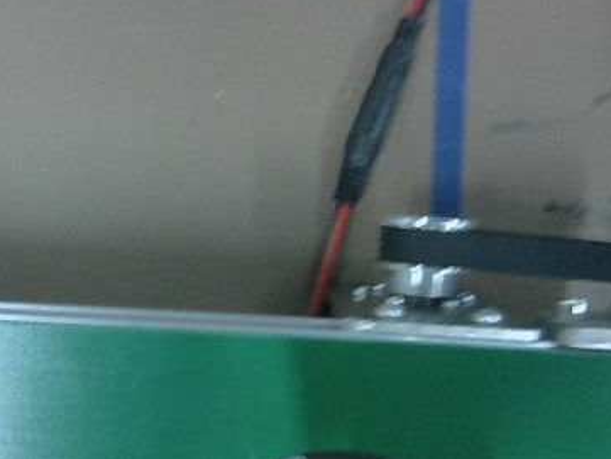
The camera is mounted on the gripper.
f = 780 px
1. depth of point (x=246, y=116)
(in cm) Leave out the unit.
23.2
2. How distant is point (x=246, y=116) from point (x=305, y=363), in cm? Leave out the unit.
8.9
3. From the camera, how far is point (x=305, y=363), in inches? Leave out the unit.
6.8
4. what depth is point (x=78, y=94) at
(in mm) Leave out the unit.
229
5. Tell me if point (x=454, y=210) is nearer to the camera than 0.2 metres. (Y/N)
N
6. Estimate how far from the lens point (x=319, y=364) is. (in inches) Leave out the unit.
6.8
